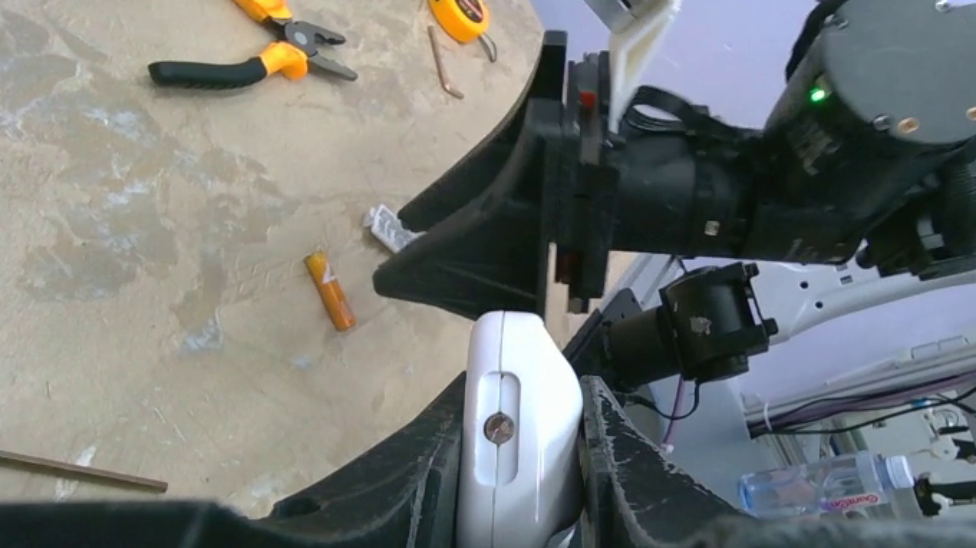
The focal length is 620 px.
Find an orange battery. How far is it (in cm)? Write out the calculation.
Pixel: (317, 263)
Opposite edges: (312, 254), (347, 329)
Size in pixels = √((347 - 312)² + (329 - 254)²) = 83 px
Actual size ≈ 4.3 cm
Depth = focal length · actual size / size in pixels = 620 · 4.3 / 83 = 32.1 cm
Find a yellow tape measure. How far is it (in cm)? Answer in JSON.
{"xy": [457, 6], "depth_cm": 51.5}
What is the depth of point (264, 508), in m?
0.261
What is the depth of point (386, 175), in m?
0.401
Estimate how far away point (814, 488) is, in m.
0.695
